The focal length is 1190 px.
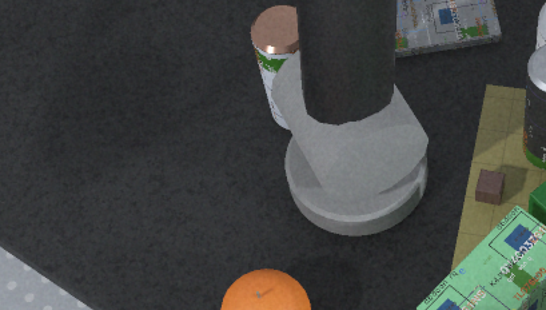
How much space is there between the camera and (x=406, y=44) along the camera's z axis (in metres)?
1.158

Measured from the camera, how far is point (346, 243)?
1070 mm

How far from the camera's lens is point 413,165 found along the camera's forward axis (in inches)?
40.10

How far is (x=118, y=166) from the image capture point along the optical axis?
3.766ft

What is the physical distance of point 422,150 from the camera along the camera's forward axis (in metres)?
1.006

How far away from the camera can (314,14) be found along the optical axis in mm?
859

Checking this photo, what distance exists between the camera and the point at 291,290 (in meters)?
0.986

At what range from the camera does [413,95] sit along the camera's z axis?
114.0cm
